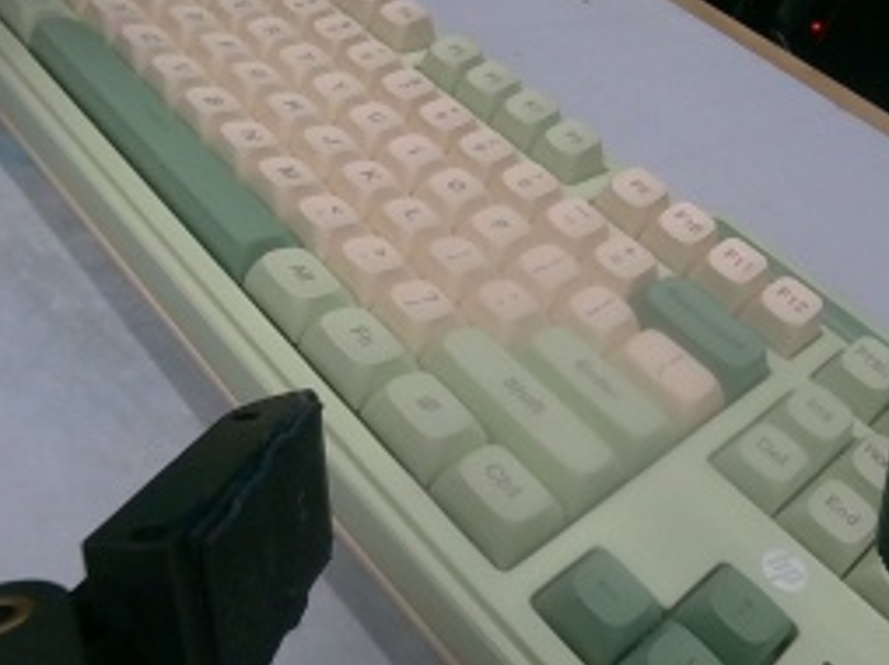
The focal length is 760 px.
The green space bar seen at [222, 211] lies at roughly 18 cm from the camera.
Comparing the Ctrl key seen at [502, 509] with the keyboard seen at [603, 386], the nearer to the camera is the Ctrl key.
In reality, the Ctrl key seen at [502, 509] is 2 cm wide.
